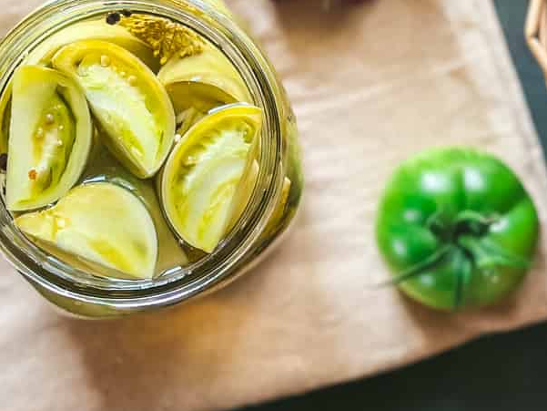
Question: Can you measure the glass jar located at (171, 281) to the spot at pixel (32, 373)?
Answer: 5.5 inches

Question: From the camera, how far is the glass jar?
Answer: 14.5 inches

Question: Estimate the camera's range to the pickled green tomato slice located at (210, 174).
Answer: 14.0 inches

